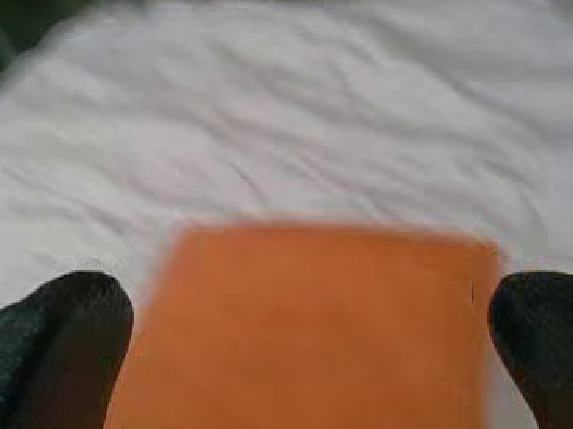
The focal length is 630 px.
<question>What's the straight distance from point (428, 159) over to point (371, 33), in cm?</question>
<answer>about 25.9 centimetres</answer>
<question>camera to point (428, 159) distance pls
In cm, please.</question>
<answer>about 56.4 centimetres</answer>
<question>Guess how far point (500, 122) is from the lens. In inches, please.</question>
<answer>about 22.9 inches</answer>
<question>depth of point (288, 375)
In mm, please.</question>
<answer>about 300 millimetres</answer>
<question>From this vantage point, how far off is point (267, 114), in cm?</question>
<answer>about 67.8 centimetres</answer>
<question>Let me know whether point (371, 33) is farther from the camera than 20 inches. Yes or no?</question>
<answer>yes</answer>
